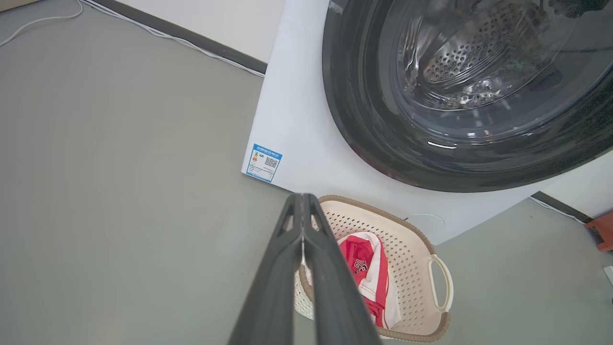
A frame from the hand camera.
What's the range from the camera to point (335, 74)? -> 13.8 inches
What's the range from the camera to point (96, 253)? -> 15.8 inches
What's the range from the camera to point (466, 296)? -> 23.5 inches
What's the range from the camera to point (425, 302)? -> 17.7 inches
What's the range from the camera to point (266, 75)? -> 15.8 inches
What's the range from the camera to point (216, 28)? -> 35.4 inches
